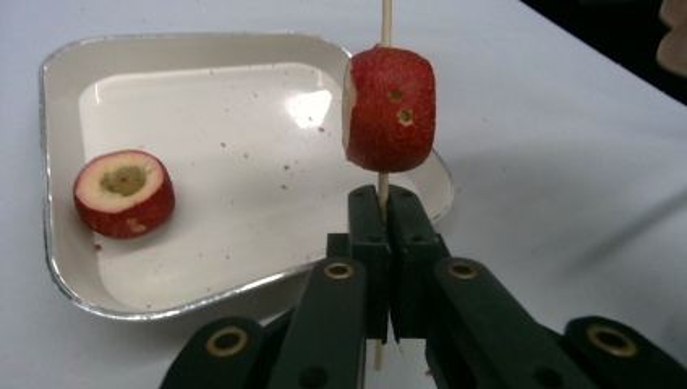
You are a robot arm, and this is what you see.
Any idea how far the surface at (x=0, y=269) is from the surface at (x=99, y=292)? 3.5 centimeters
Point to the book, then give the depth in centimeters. This image doesn't seem to have a book in it.
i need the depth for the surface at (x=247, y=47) 20.5 centimeters
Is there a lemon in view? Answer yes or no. no
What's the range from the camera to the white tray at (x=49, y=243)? 10.1 centimeters
